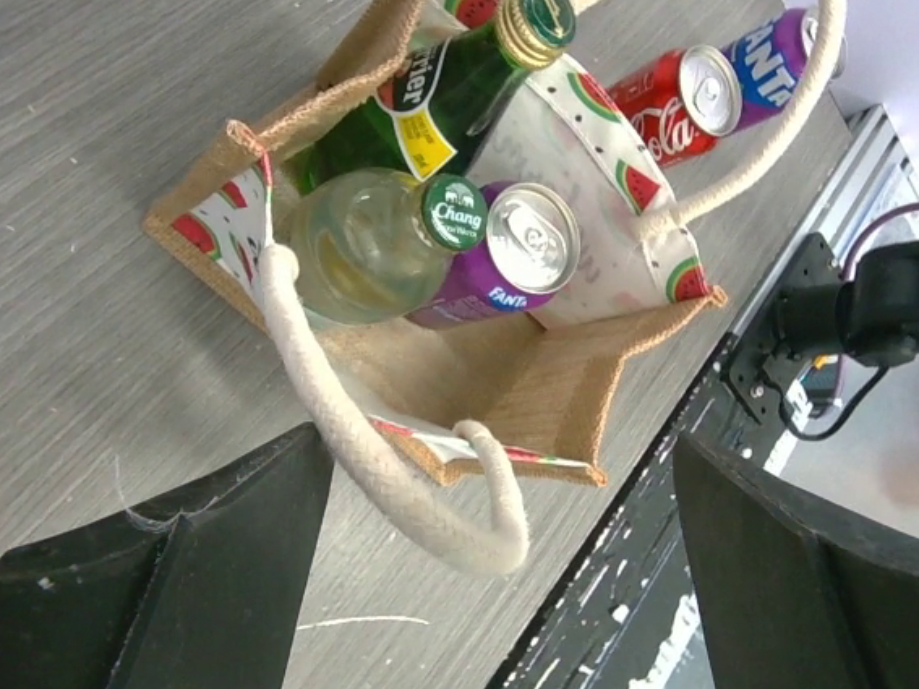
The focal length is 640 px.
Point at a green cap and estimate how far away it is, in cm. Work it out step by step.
Location: (454, 209)
Edges: (454, 177), (454, 250)
Apparent size = 250 − 177 = 73 px
Actual size ≈ 2.5 cm
Distance = focal length × actual size / apparent size = 640 × 2.5 / 73 = 21.9 cm
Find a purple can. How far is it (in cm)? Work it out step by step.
Location: (527, 258)
Edges: (475, 320), (550, 192)
Apparent size = √((550 − 475)² + (320 − 192)²) = 148 px
Actual size ≈ 7.5 cm
Distance = focal length × actual size / apparent size = 640 × 7.5 / 148 = 32.4 cm
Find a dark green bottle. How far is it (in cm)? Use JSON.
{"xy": [425, 124], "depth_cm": 26.4}
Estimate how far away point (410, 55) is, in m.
0.27
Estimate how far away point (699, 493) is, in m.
0.13
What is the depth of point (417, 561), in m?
0.39
